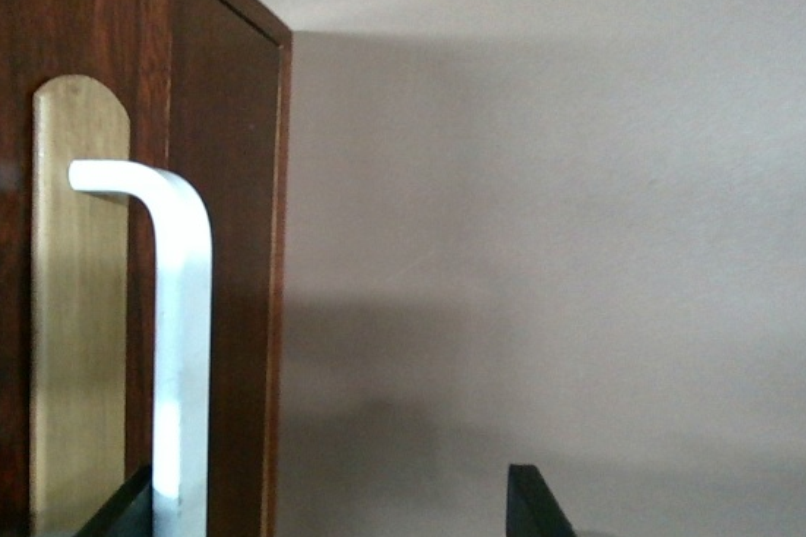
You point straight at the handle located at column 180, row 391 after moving 3.4 centimeters left and 4.0 centimeters up.
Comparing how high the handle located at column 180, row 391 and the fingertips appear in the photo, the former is higher.
